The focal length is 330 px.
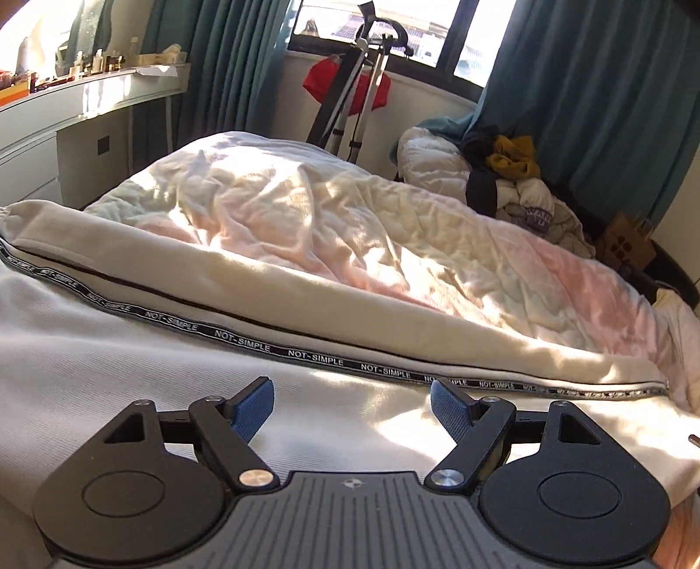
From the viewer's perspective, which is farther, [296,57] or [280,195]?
[296,57]

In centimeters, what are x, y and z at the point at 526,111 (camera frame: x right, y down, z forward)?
(80.5, -90.0, 117.7)

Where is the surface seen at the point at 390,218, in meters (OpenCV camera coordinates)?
(0.056, -0.134, 0.497)

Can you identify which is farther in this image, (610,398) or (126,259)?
(610,398)

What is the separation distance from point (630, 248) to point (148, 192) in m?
1.957

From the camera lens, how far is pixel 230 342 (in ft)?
0.737

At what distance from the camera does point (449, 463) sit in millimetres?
66

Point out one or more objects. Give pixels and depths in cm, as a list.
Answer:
- curtain [590,88]: 104.4 cm
- bed [306,210]: 41.4 cm
- cream jacket [153,363]: 17.1 cm

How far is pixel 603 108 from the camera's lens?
109.3 cm

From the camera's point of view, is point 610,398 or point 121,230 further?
point 610,398

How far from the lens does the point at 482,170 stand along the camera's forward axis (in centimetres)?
110.6

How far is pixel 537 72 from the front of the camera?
40.67 inches

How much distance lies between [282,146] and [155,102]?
1.435 meters

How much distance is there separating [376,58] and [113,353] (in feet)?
4.362

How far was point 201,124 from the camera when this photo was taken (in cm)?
143.6

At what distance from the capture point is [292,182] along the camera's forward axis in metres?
0.445

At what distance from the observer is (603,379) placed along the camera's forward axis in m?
0.350

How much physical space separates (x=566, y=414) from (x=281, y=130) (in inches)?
70.59
